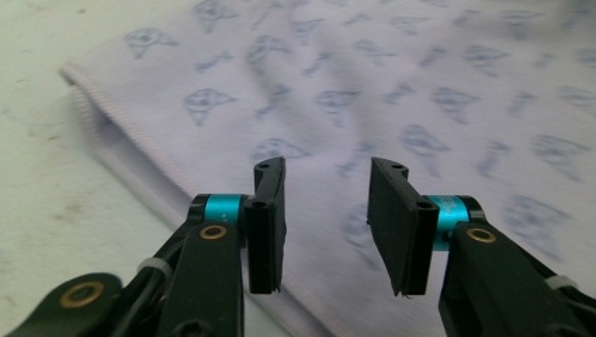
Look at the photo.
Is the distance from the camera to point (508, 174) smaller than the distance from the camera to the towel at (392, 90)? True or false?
True
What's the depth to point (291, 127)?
0.181 metres
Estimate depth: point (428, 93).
0.201 metres
